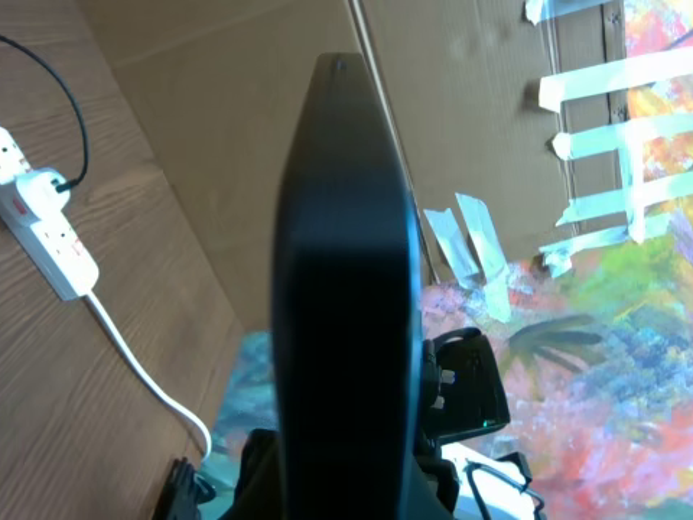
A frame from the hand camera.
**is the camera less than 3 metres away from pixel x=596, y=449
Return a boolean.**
True

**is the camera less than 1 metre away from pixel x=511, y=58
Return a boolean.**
True

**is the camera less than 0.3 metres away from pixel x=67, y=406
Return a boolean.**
False

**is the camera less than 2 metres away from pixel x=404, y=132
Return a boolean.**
True

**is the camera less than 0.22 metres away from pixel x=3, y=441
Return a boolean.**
False

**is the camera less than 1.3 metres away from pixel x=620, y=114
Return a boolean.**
True

